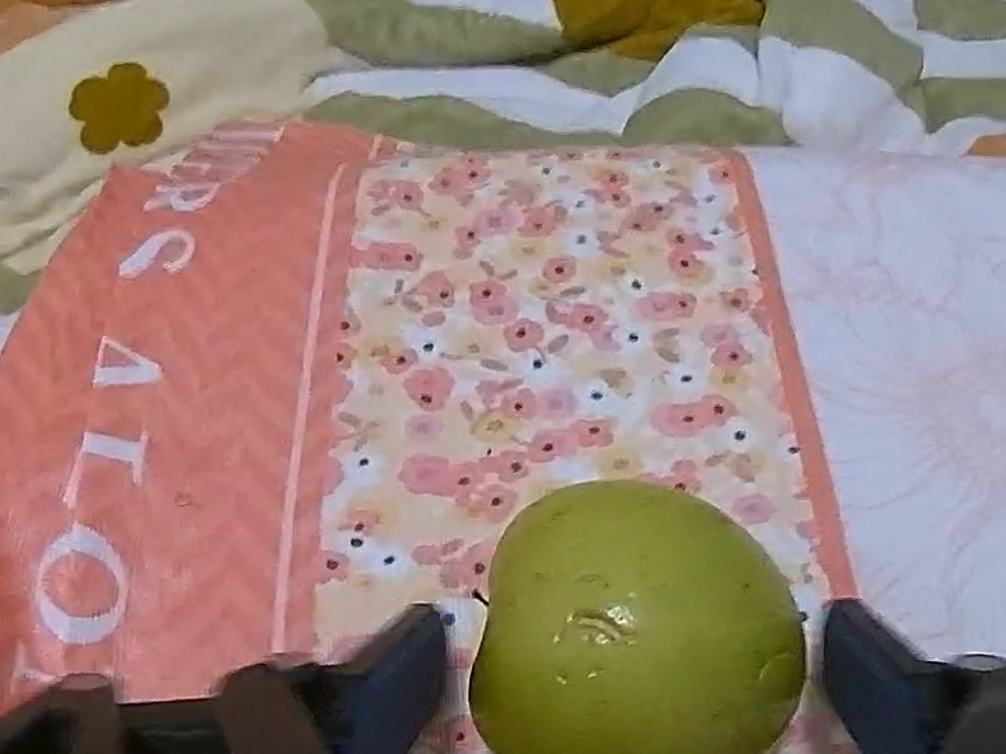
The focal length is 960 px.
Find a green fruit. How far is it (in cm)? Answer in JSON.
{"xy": [641, 661], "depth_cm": 13.0}
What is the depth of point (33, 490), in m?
0.174
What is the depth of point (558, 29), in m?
0.607
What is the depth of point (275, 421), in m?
0.201
